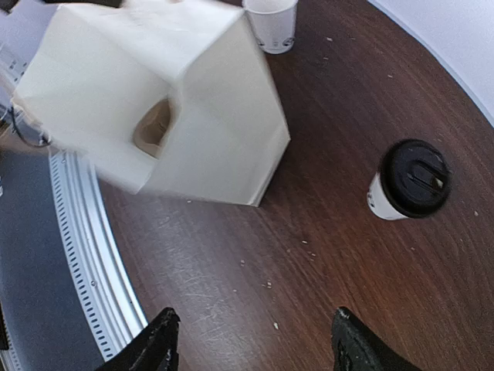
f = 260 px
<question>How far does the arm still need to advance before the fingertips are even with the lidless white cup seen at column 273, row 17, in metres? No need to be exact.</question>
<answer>0.37 metres</answer>
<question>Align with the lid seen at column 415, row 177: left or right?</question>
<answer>Right</answer>
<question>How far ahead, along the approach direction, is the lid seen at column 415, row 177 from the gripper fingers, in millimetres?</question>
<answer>155 millimetres</answer>
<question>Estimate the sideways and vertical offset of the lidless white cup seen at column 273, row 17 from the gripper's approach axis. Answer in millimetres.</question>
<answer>Right by 33 millimetres; up by 184 millimetres</answer>
